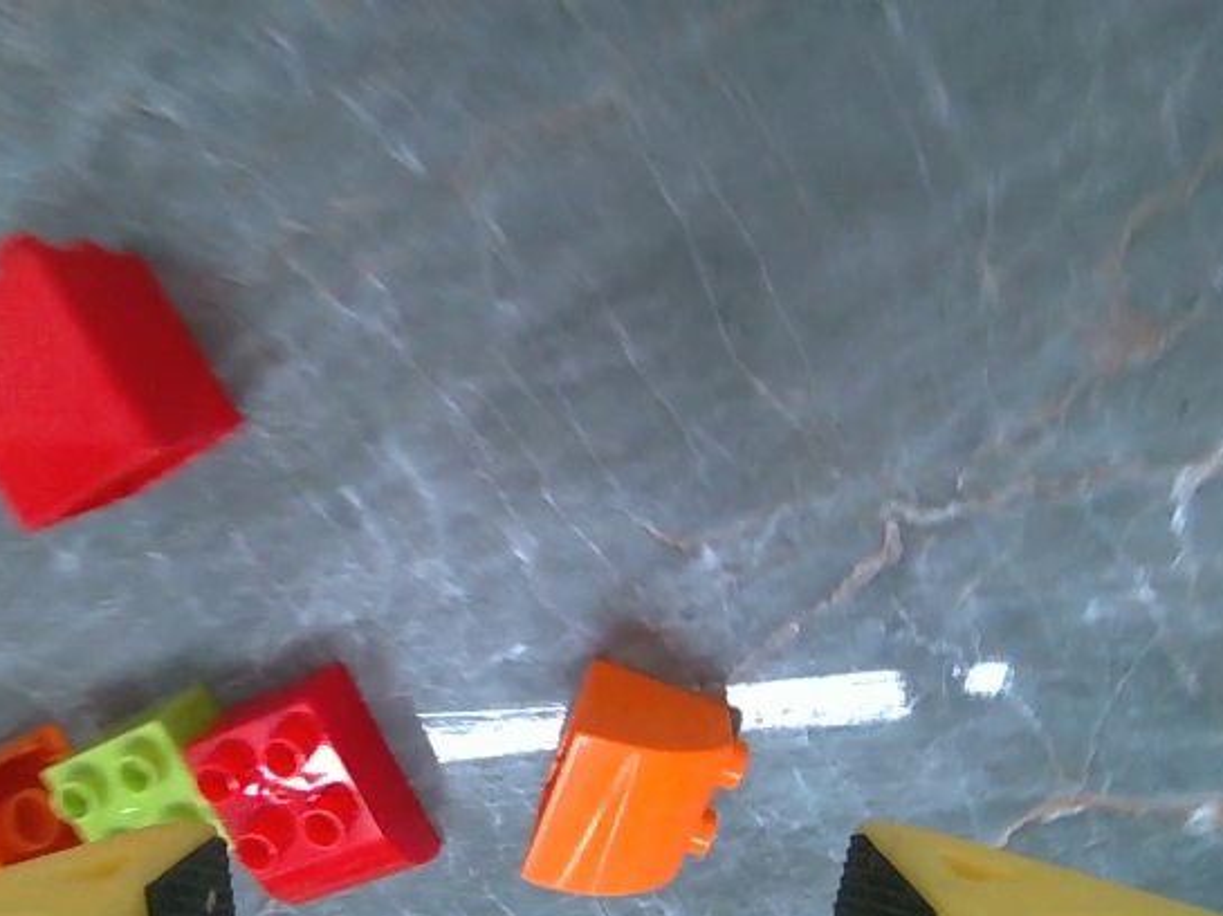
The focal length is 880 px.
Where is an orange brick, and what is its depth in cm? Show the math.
Pixel: (631, 777)
Edges: (606, 893), (676, 685)
Size in pixels = sqrt((676 - 606)^2 + (893 - 685)^2) = 219 px
Real size: about 4.0 cm
Depth = focal length * real size / size in pixels = 880 * 4.0 / 219 = 16.1 cm
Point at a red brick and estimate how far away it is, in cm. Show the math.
Pixel: (308, 782)
Edges: (256, 699), (358, 886)
Size in pixels = sqrt((358 - 256)^2 + (886 - 699)^2) = 213 px
Real size: about 4.4 cm
Depth = focal length * real size / size in pixels = 880 * 4.4 / 213 = 18.2 cm
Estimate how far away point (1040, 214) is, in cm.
14.3
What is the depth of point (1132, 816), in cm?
16.6
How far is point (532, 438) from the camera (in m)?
0.17
